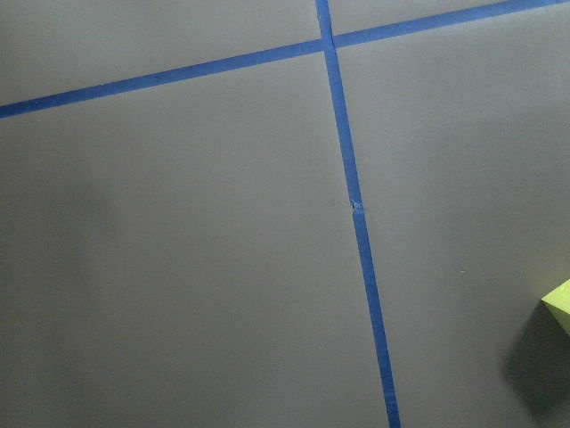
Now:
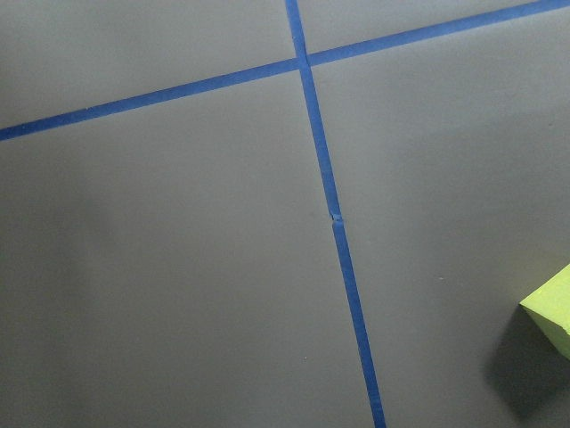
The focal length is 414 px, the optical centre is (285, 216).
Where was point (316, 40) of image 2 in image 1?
[343, 21]
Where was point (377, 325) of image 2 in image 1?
[395, 317]
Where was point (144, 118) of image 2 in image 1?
[161, 97]
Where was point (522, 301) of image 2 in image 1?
[544, 297]
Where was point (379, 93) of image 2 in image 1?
[406, 78]
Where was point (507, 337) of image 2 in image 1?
[527, 333]
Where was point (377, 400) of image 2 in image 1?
[392, 394]
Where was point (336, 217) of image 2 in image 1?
[356, 205]
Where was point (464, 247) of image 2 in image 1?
[487, 240]
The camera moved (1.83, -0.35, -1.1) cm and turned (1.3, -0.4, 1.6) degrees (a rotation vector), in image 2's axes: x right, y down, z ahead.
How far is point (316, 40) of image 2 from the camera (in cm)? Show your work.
In image 1: (343, 21)
Lens distortion: small
Without the rotation = (343, 21) rotated by (-1.3, 0.4, -1.6) degrees = (340, 31)
Shift in x = 340 - 316 = 24 px
Pixels from centre = 340 - 285 = 55 px
Depth = (focal length × move right - pixels from centre × move ahead) / shift = (414 × 1.83 - 55 × (-1.1)) / 24 = (757.62 - (-60.5)) / 24 = 818.12 / 24 = 34.1 cm
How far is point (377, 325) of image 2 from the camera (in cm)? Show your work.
In image 1: (395, 317)
Lens distortion: small
Without the rotation = (395, 317) rotated by (-1.3, 0.4, -1.6) degrees = (402, 324)
Shift in x = 402 - 377 = 25 px
Pixels from centre = 402 - 285 = 117 px
Depth = (focal length × move right - pixels from centre × move ahead) / shift = (414 × 1.83 - 117 × (-1.1)) / 25 = (757.62 - (-128.7)) / 25 = 886.32 / 25 = 35.5 cm
